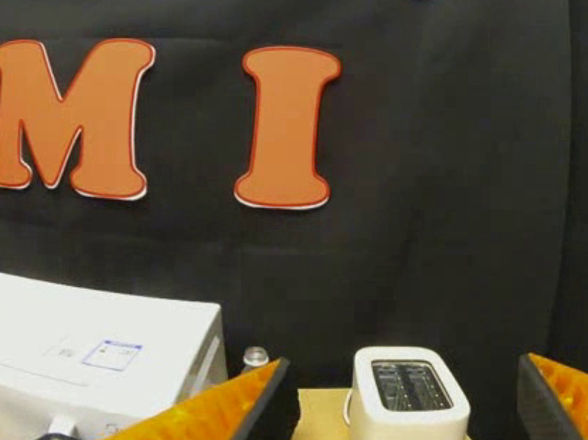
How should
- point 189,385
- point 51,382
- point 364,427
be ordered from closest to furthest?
point 51,382
point 189,385
point 364,427

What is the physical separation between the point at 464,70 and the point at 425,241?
1.227 ft

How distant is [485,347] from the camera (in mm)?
825

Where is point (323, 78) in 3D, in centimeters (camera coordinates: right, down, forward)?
(4.6, -27.9, 76.1)

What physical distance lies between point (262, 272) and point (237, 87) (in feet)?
1.213

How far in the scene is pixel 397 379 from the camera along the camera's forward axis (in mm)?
530

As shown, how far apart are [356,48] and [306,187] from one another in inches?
11.65

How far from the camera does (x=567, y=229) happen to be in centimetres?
80.5

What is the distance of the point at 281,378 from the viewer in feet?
0.486

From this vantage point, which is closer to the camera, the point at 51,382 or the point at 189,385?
the point at 51,382

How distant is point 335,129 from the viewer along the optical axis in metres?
0.780

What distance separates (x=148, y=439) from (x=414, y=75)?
0.799m

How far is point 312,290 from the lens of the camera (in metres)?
0.814

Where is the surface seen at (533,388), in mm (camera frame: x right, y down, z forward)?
(71, 64, 122)

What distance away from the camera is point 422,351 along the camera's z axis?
623mm

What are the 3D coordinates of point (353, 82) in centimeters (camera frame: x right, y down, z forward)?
(10.0, -27.4, 76.8)

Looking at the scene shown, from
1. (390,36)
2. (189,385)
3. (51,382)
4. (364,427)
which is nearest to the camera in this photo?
(51,382)

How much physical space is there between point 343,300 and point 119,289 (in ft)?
1.363

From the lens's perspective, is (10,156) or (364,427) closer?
(364,427)

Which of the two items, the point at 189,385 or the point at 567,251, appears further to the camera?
the point at 567,251

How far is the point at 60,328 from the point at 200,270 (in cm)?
35.7

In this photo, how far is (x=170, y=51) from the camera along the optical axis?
0.736 meters

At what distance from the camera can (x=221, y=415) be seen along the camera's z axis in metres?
0.123
